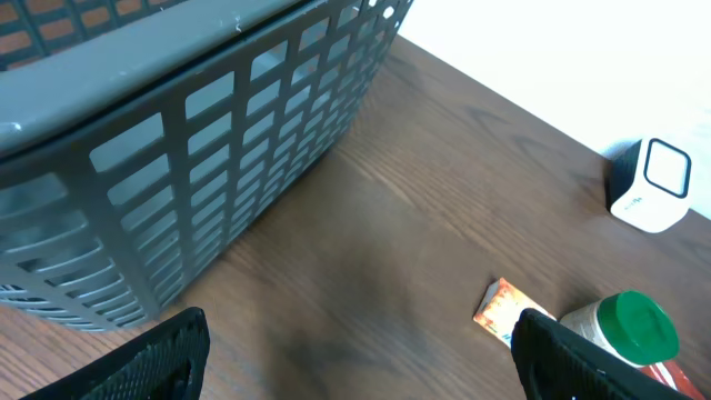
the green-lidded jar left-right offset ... 24cm to the right
